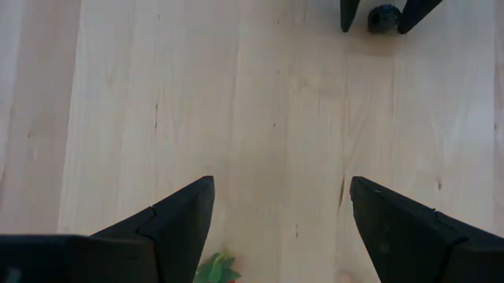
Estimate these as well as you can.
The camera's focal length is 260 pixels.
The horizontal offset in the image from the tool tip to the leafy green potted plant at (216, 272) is 41 mm to the left.
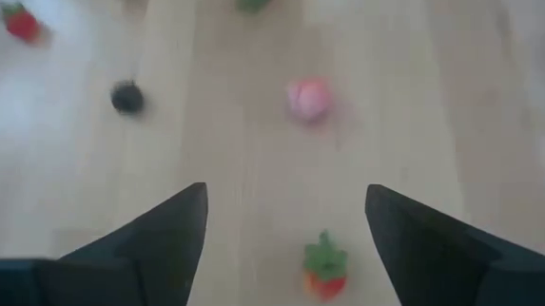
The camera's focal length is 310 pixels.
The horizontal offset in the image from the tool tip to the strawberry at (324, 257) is 29 mm to the right.
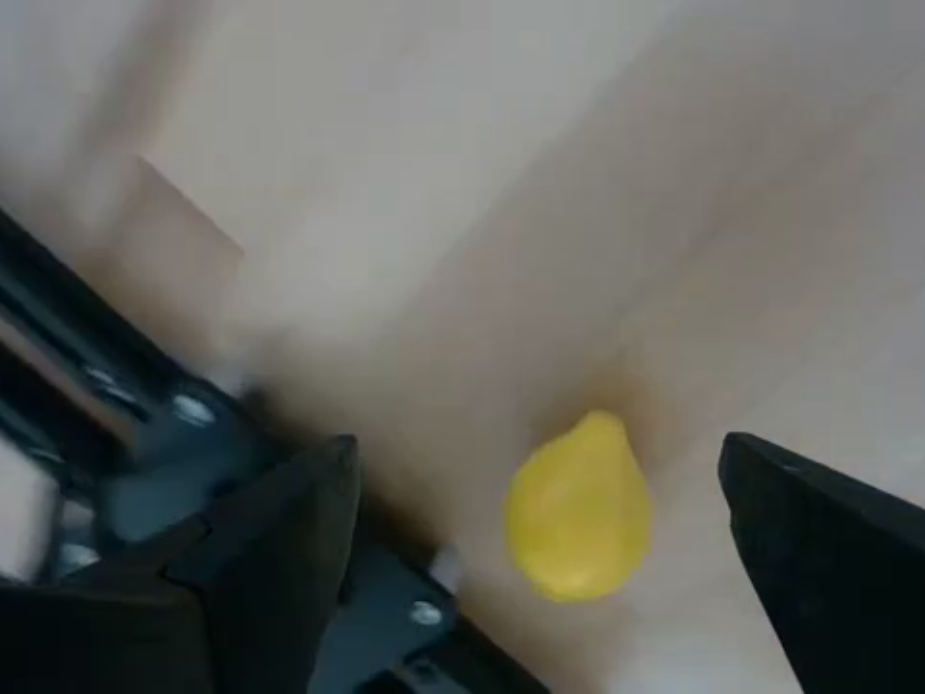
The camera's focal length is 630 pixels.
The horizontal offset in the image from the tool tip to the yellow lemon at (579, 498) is 20 mm to the right.
